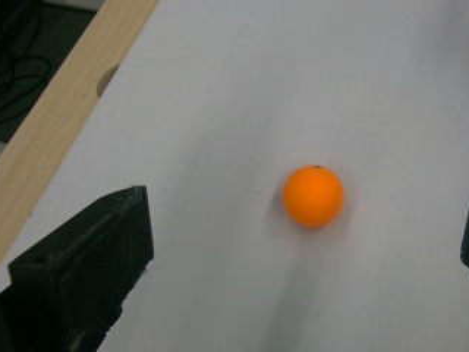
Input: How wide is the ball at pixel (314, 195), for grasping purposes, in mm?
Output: 39 mm
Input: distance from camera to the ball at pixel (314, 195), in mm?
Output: 198 mm
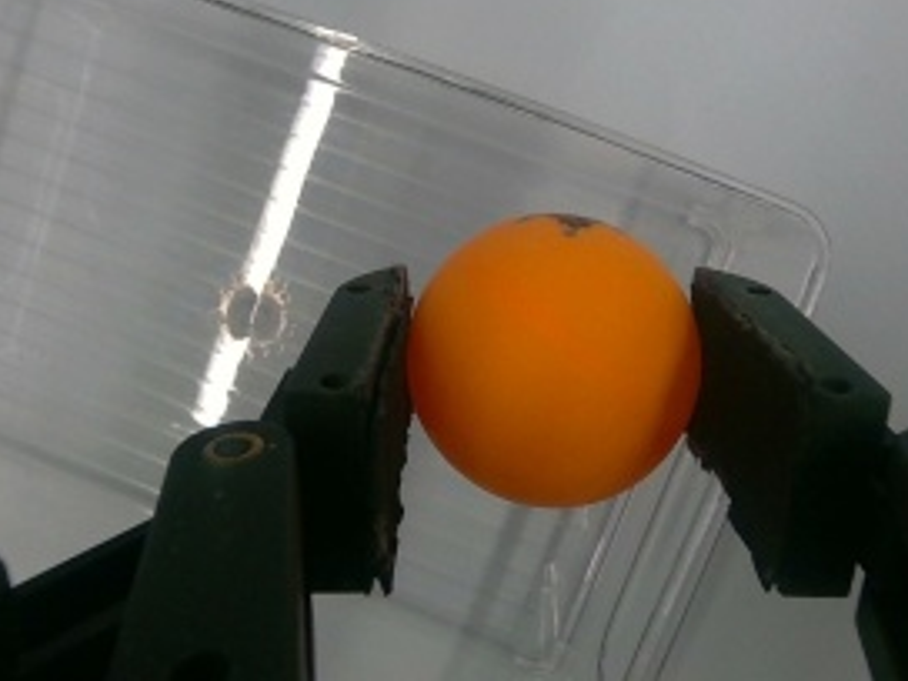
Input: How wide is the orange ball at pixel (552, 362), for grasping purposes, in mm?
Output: 35 mm
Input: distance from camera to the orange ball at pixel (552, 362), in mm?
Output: 77 mm
